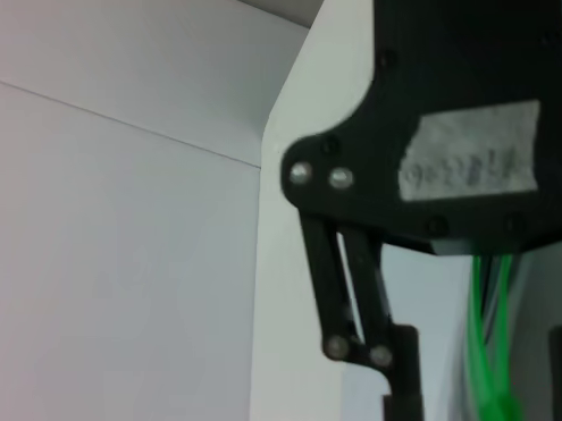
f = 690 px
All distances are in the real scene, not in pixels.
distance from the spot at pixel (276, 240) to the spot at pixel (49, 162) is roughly 23.2cm
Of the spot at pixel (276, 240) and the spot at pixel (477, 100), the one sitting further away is the spot at pixel (276, 240).
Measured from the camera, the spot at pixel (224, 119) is 82.8cm away.
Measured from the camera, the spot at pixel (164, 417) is 53.8cm away.
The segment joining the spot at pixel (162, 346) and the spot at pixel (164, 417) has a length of 6.3cm.
